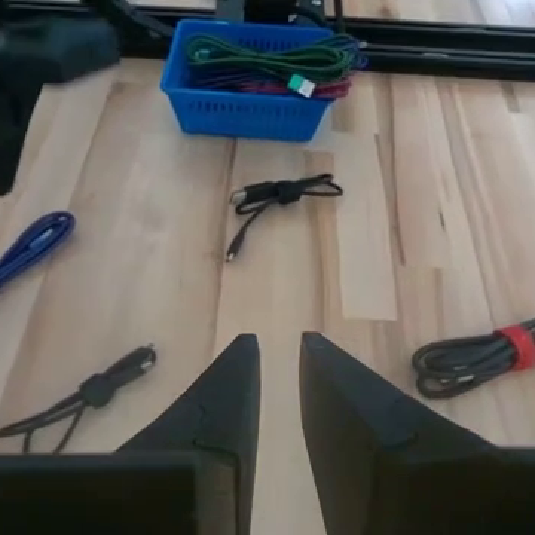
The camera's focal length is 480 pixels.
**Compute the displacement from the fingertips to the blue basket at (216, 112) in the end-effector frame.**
0.031 m left, 0.038 m up, 0.363 m forward

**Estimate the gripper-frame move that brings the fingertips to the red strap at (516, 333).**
0.180 m right, 0.099 m down, 0.197 m forward

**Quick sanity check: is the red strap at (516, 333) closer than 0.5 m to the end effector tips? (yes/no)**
Yes

